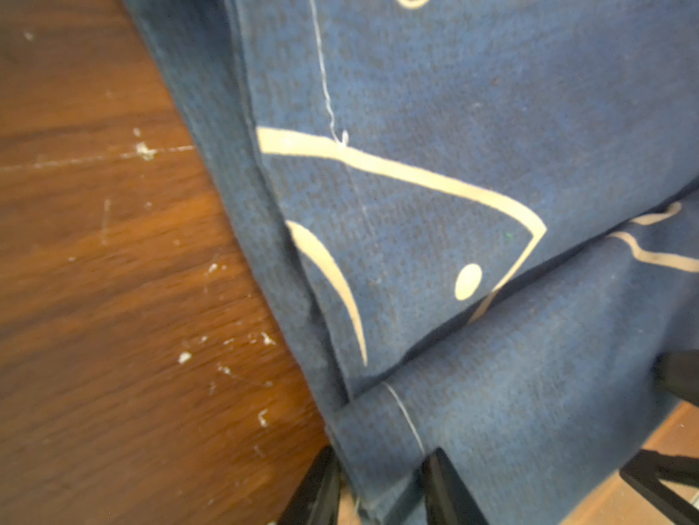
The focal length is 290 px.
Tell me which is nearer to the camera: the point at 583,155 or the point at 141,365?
the point at 141,365

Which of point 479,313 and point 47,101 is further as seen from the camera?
point 479,313

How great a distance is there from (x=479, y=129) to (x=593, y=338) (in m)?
0.08

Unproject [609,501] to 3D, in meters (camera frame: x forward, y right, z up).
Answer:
(0.150, 0.147, -0.127)

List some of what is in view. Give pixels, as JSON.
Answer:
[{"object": "flat band", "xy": [547, 364]}]

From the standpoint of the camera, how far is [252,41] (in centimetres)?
6.7

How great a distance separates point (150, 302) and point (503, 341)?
9.9 centimetres

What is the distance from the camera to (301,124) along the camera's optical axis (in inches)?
2.87

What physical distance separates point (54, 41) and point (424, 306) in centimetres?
10.3

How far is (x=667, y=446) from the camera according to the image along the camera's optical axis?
16.4 cm

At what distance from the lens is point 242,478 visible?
89 millimetres

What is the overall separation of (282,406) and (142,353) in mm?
39

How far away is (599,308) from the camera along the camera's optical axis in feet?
0.33

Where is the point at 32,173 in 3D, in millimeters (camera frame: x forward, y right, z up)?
(70, -68, 18)

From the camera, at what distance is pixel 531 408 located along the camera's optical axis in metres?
0.09

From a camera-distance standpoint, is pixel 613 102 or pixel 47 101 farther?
pixel 613 102

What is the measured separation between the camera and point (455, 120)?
0.09 metres

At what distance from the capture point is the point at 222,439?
3.40 inches
